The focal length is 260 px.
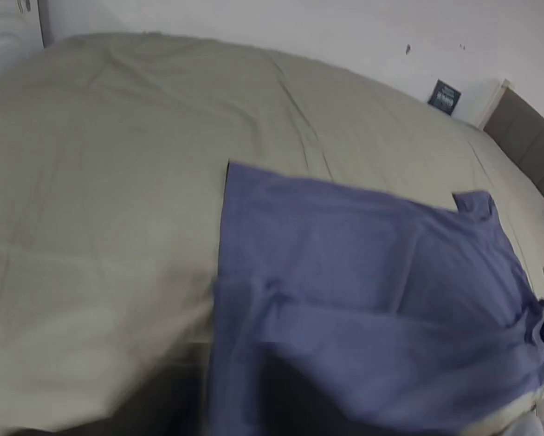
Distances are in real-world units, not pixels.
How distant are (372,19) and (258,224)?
109.1 cm

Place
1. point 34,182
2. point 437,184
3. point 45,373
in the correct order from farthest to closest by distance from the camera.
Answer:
point 437,184
point 34,182
point 45,373

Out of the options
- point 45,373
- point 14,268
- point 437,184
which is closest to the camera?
point 45,373

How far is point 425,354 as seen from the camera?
23.0cm

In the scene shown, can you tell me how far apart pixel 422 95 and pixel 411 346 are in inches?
50.24

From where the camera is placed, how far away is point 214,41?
0.780 meters

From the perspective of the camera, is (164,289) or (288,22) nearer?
(164,289)

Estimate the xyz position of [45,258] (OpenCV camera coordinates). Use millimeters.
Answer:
(-222, 38, 193)

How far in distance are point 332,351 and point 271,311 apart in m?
0.067

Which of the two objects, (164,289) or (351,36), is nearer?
(164,289)

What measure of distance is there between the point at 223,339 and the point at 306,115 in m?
0.441

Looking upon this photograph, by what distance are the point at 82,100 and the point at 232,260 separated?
42.0 centimetres

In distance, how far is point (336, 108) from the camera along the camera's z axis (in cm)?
57.1

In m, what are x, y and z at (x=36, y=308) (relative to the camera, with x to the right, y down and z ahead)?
(-0.208, 0.081, 0.162)

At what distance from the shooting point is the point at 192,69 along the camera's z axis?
1.776ft

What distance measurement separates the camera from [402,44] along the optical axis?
923 mm

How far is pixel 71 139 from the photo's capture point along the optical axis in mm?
303

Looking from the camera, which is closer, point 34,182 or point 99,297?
point 99,297

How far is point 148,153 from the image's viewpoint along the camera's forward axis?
1.051 ft

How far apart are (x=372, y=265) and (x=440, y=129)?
74.1 cm

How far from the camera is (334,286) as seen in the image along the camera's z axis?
0.265 metres

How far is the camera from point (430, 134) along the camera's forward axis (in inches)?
27.11

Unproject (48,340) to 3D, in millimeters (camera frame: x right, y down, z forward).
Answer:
(-184, 103, 150)
